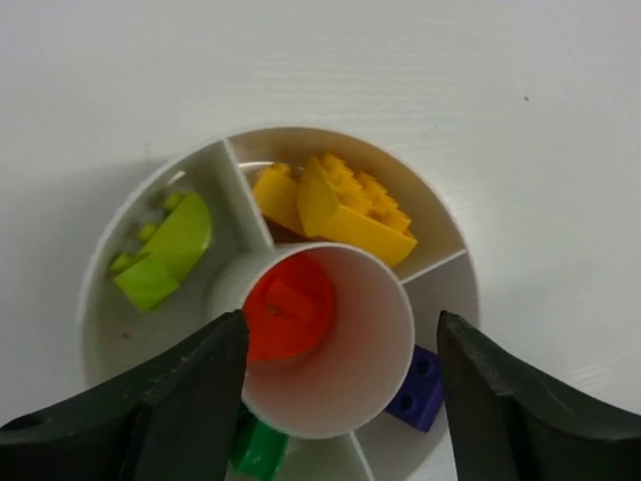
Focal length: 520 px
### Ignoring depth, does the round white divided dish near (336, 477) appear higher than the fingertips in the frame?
no

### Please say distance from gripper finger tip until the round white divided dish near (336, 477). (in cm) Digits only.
9.6

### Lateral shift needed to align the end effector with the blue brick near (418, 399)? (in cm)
3.0 to the right

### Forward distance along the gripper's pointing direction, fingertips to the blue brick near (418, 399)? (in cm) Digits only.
1.2

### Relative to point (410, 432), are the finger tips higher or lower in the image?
higher

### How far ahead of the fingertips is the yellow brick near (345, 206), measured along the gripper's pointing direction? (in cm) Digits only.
4.3

